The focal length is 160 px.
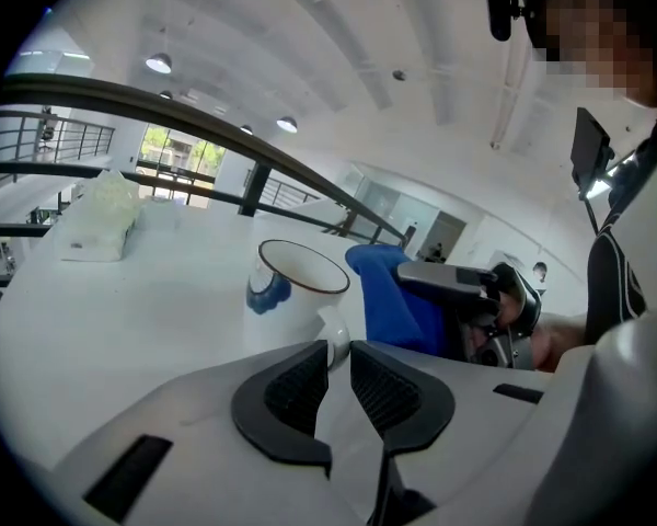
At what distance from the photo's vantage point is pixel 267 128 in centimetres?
460.1

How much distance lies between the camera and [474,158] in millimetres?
2192

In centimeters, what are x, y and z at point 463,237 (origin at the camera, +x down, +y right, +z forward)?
(-64.8, 337.2, 340.9)

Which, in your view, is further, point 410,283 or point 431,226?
point 431,226

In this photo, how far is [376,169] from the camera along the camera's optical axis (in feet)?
11.131

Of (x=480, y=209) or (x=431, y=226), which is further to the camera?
(x=431, y=226)

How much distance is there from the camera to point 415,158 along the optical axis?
9.214 feet

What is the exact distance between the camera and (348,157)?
3607mm

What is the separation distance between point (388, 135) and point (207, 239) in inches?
166.88

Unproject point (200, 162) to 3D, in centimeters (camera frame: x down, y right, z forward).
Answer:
(-328.0, -423.6, 425.6)

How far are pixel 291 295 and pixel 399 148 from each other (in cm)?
406.8

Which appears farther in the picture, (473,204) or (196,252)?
(473,204)

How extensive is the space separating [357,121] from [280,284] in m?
4.882

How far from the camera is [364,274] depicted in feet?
0.526

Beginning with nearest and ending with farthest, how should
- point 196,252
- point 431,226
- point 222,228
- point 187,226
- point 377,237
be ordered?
point 196,252 → point 187,226 → point 222,228 → point 377,237 → point 431,226

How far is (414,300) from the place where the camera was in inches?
5.38

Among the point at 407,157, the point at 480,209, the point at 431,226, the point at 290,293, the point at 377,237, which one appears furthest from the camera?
the point at 431,226

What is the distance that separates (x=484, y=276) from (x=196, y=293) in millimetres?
312

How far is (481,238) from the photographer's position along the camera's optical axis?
257.5cm

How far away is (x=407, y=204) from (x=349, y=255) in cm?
500.7

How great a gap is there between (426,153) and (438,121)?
91.8 cm

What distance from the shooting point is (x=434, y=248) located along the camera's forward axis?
415.2 cm

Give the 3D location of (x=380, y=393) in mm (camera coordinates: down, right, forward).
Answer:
(67, 26, 70)
